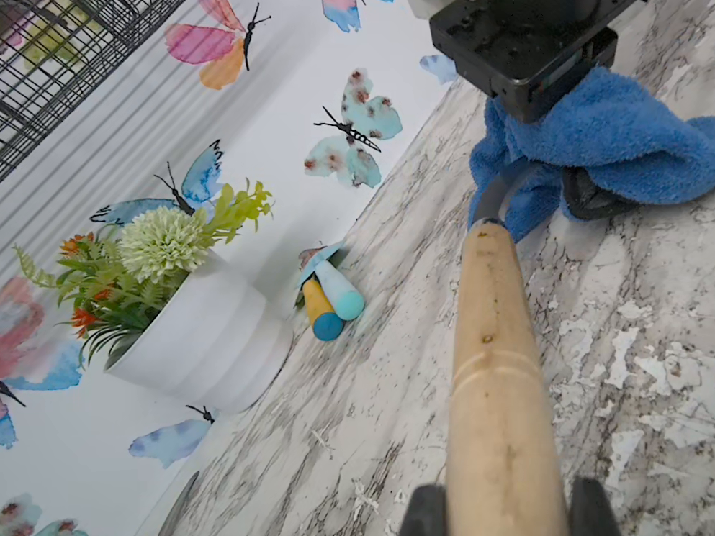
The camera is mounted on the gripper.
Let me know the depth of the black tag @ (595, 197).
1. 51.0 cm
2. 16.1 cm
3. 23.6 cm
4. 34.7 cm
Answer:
3.
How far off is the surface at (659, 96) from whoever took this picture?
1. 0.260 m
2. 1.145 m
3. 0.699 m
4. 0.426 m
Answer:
1.
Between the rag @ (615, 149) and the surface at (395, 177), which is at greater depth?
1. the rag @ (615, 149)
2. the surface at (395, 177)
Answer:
2.
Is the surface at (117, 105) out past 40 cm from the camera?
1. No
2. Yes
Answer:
2.
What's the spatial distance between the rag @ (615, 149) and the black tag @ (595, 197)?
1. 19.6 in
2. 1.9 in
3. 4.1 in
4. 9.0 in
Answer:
2.
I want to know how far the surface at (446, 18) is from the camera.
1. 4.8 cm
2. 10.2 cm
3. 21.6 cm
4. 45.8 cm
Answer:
3.
